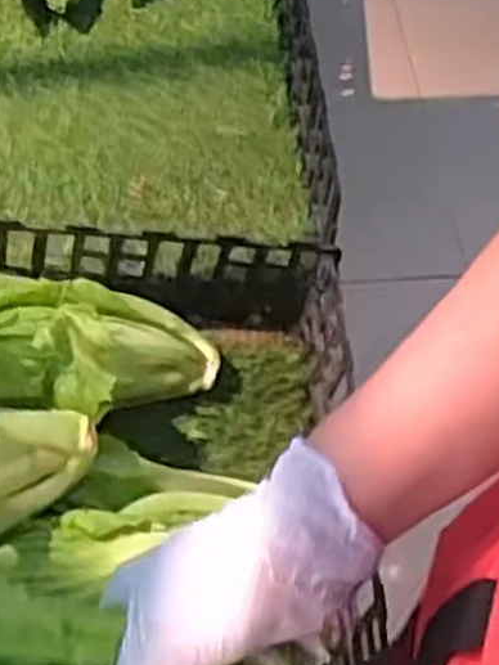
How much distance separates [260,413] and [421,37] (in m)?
1.502

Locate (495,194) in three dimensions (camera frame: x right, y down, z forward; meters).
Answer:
(0.388, -0.216, 1.593)

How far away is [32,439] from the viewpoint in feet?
1.735

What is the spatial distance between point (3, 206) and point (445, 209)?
101.9cm

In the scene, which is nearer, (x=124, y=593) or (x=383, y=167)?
(x=124, y=593)

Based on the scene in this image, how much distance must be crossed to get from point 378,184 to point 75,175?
3.105 feet

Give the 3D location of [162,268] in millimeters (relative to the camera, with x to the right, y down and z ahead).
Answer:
(-52, -39, 619)

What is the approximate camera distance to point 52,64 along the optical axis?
0.723m

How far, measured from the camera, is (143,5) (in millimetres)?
748

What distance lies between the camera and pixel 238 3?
746mm

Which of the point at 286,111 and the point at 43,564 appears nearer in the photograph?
the point at 43,564

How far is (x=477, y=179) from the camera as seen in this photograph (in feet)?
5.263

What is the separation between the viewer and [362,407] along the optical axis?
0.418 meters

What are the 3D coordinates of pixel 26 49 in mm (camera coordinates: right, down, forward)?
(-164, -207, 729)

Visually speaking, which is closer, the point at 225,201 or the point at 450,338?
the point at 450,338

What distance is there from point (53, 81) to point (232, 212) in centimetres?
17.2

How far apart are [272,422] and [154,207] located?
0.517 ft

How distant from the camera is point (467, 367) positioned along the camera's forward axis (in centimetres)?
40.4

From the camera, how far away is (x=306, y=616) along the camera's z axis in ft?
1.393

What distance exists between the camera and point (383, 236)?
5.011 ft

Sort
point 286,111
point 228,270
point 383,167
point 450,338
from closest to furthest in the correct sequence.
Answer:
point 450,338, point 228,270, point 286,111, point 383,167

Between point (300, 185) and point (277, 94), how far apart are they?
79 millimetres

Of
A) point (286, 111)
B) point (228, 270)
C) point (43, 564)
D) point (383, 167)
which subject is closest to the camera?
point (43, 564)
